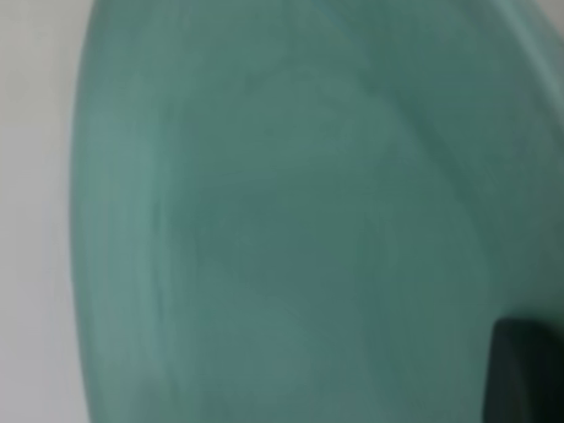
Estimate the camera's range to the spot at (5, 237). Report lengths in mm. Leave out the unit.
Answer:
297
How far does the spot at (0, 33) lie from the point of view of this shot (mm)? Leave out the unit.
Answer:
294
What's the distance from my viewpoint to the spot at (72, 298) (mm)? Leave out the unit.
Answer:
300
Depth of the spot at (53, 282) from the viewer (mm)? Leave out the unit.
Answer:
300
